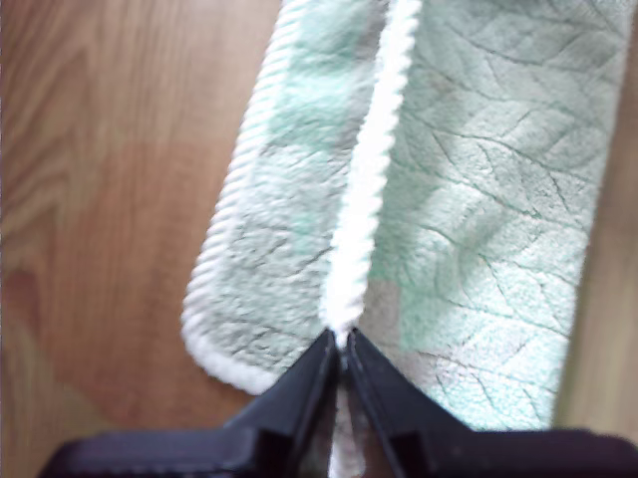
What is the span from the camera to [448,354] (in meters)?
0.18

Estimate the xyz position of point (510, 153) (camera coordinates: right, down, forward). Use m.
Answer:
(0.076, -0.037, 0.186)

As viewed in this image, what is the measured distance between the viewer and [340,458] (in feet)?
0.43

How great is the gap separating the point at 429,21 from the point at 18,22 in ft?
0.62

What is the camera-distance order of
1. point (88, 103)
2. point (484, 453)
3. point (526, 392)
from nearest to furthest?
point (484, 453) < point (526, 392) < point (88, 103)

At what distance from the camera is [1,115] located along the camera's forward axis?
0.20 m

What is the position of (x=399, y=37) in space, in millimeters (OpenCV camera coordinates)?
(31, -88, 192)

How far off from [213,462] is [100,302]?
0.544 ft

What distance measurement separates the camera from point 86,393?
0.633ft

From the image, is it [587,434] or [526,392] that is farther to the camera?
[526,392]

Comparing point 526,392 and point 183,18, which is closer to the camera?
point 526,392

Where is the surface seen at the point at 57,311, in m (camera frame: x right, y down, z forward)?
(-0.116, 0.029, 0.196)

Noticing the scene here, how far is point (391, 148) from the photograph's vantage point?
18.7cm

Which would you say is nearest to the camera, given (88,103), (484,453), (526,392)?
(484,453)

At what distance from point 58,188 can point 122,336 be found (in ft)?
0.23

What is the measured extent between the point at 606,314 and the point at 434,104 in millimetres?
114

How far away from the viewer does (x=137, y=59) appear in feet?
0.67

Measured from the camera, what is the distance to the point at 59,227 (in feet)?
0.66

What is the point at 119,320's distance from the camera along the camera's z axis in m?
0.20

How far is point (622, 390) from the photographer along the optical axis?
7.34 inches

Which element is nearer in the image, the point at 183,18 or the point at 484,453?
the point at 484,453

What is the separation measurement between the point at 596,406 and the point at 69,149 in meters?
0.25

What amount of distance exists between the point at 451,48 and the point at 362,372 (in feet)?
0.49
